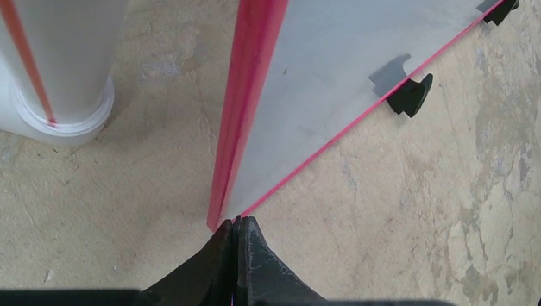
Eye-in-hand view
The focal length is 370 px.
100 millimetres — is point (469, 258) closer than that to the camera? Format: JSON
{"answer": false}

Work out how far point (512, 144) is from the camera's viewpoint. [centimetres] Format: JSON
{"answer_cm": 34.5}

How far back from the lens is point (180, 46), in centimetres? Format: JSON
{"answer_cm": 20.3}

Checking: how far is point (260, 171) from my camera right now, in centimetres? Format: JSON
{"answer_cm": 21.8}

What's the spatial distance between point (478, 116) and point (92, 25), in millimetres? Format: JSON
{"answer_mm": 335}

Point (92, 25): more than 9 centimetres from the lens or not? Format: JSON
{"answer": false}

